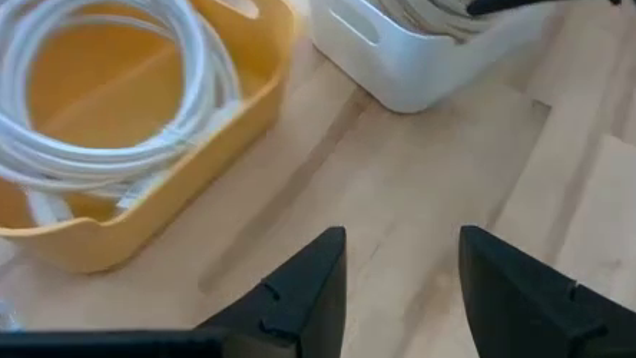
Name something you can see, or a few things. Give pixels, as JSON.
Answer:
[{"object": "white cables", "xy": [70, 59]}]

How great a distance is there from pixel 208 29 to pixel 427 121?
17.1cm

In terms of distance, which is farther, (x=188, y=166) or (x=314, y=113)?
(x=314, y=113)

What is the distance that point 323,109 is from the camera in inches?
13.92

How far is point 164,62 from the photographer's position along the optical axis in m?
0.37

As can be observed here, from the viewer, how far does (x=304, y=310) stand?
6.7 cm

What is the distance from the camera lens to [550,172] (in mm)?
326

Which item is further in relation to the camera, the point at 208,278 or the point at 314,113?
the point at 314,113

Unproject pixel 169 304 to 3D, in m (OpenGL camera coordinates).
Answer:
(-0.082, -0.070, -0.269)

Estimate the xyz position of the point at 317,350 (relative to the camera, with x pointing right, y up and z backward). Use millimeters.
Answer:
(0, -26, -71)

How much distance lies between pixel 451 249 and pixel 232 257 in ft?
0.45

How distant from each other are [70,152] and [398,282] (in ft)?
0.64

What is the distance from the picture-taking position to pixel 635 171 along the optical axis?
0.33 meters

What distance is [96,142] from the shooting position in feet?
1.07

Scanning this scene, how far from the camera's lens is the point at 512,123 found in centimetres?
35.2

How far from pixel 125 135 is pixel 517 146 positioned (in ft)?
0.93

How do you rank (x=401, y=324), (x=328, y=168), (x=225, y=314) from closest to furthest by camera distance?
(x=225, y=314), (x=401, y=324), (x=328, y=168)

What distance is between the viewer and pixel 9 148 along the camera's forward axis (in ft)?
0.81
